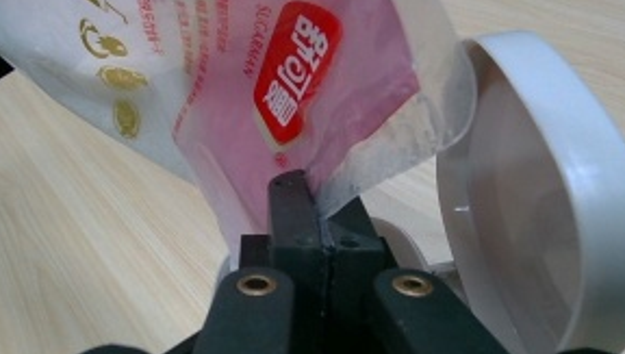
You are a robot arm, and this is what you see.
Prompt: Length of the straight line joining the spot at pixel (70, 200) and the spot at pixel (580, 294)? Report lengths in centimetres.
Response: Approximately 36 cm

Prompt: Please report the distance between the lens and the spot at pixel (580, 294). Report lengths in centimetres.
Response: Approximately 8 cm

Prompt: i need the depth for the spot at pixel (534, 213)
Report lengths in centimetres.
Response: Approximately 12 cm

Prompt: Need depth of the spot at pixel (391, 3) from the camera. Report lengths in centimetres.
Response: Approximately 9 cm

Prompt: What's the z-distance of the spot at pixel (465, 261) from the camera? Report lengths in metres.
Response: Approximately 0.15 m

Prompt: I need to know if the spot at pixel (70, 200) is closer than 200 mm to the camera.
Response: No

